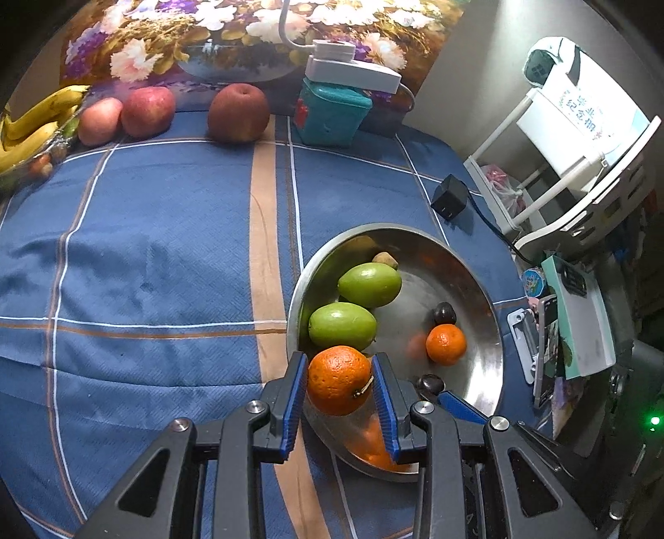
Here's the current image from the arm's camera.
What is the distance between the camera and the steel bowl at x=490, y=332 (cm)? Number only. 25.2
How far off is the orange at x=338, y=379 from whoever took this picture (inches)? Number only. 4.5
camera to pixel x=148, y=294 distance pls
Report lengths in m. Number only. 0.165
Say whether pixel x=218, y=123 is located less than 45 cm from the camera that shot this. Yes.
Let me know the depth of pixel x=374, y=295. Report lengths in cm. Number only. 20.9
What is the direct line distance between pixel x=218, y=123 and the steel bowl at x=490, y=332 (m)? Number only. 0.392
